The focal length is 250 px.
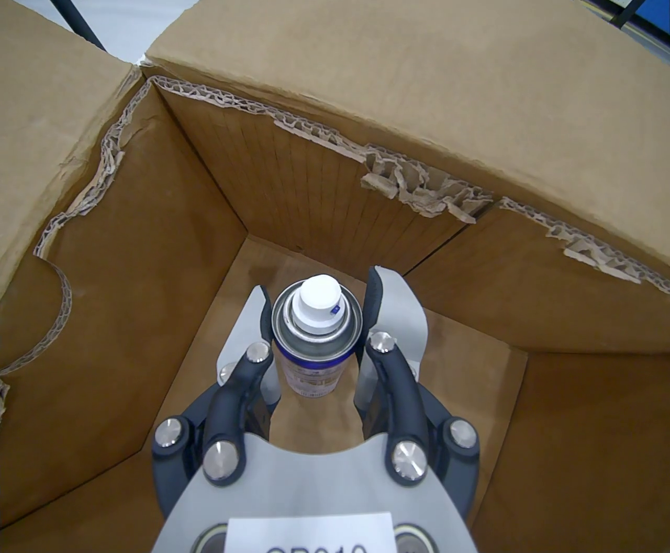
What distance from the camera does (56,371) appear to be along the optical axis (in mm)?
112

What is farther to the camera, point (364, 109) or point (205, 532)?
point (364, 109)

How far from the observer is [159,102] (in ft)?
0.366

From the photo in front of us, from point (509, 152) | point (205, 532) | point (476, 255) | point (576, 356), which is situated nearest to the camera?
point (205, 532)

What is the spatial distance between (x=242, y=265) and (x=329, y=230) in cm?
11.2

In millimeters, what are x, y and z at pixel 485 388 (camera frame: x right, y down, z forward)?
(145, 100, 225)

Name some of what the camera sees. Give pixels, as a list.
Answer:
- spray can (314, 362)
- cardboard box (173, 294)

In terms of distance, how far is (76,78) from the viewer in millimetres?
92

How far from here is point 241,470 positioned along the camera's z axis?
6.3cm

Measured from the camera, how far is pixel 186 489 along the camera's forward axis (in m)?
0.063

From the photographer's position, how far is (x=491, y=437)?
21.9cm

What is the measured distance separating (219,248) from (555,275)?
22.5cm

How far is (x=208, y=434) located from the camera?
0.224 ft

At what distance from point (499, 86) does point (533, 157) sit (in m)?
0.037

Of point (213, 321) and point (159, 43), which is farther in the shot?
point (213, 321)

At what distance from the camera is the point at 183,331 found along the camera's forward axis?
0.211 meters

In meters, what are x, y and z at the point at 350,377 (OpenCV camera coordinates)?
(0.021, 0.089, 0.226)

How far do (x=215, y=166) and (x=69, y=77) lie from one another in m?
0.074
